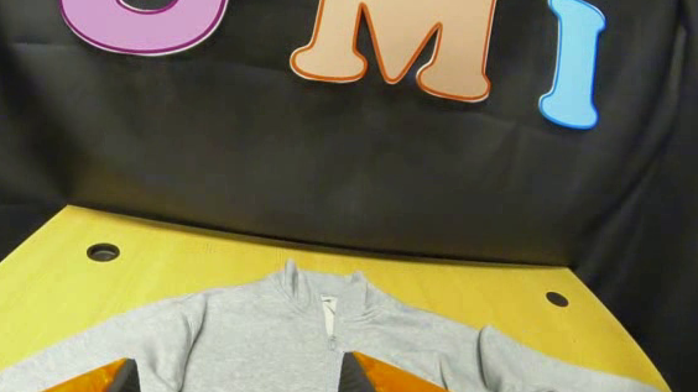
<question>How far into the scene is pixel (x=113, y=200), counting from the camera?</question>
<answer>22.5 inches.</answer>
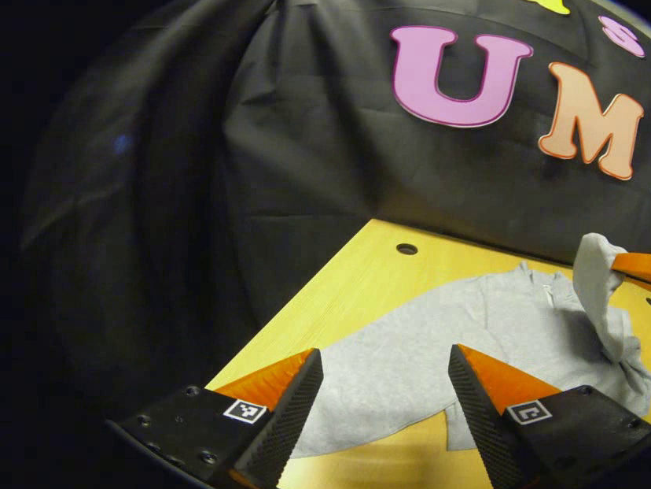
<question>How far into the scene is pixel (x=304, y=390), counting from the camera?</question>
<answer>4.4 inches.</answer>
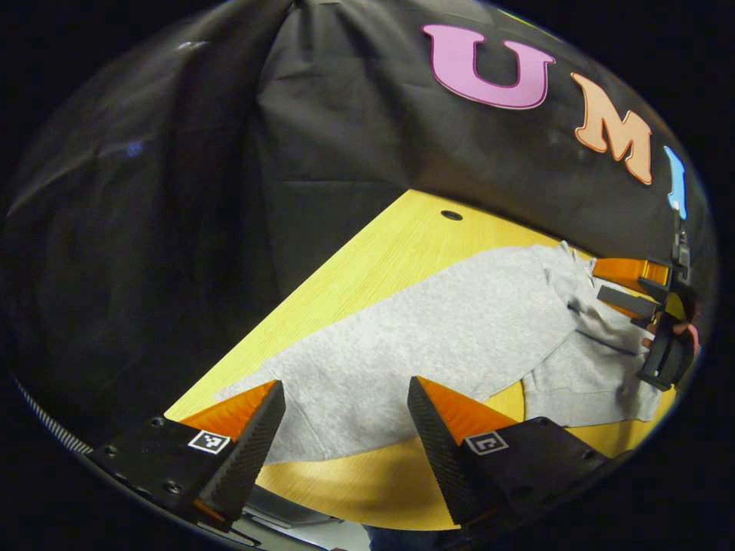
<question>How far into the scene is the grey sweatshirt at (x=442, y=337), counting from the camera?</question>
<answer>9.1 inches.</answer>
